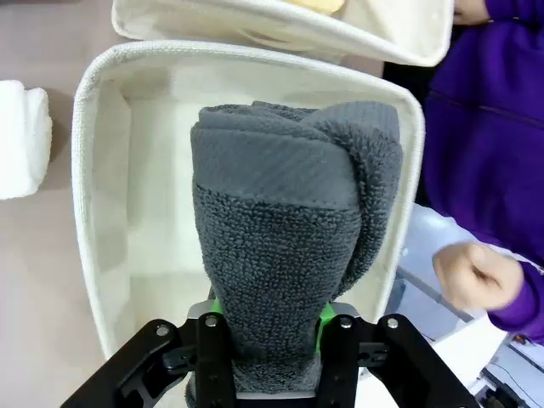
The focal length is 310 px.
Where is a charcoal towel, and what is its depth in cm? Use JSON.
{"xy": [295, 184], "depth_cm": 8.5}
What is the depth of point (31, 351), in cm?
24.5
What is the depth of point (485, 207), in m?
0.33
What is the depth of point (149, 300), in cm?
28.9
